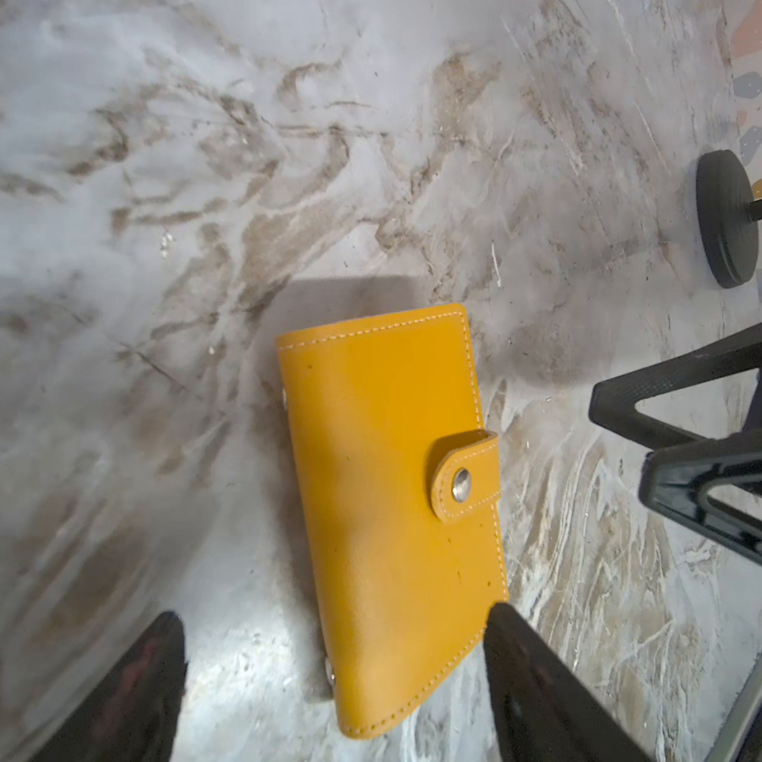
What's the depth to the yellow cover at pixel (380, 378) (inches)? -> 5.0
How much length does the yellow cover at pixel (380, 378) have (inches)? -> 4.0
